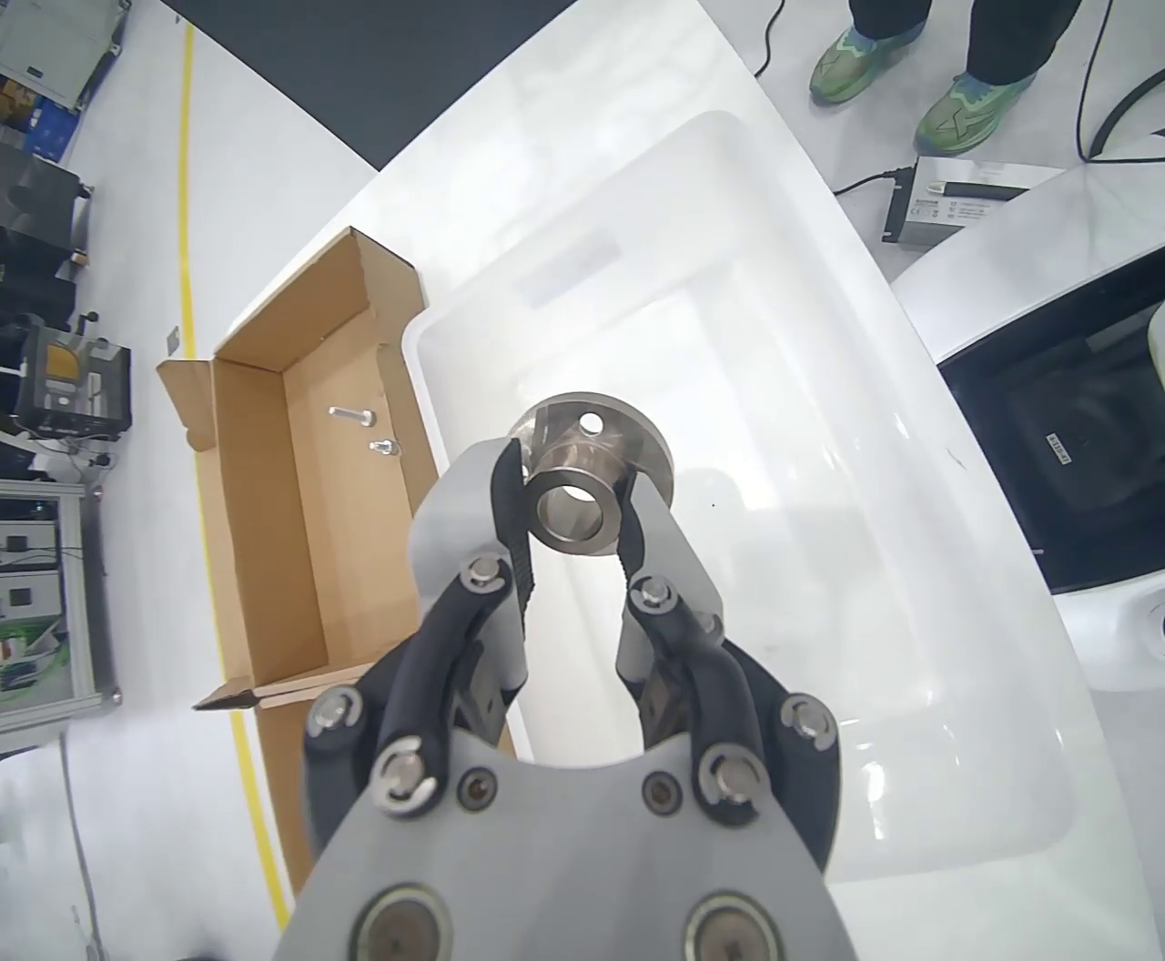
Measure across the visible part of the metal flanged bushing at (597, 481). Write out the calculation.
Real size ≈ 5.0 cm
Endpoints: (580, 392), (611, 552)
Size in pixels = √((611 − 580)² + (552 − 392)²) = 163 px
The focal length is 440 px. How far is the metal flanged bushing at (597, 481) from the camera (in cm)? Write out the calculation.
Depth = focal length × real size / size in pixels = 440 × 5.0 / 163 = 13.5 cm
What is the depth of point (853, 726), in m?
0.219
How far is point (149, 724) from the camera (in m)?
1.908
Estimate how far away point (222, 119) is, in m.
2.054
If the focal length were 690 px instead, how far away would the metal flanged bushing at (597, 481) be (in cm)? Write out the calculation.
Depth = focal length × real size / size in pixels = 690 × 5.0 / 163 = 21.2 cm
